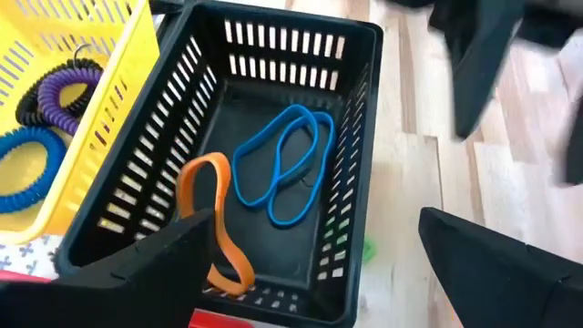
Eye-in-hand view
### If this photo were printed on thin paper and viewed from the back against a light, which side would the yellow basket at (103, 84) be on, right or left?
right

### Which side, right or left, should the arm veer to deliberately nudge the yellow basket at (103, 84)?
left

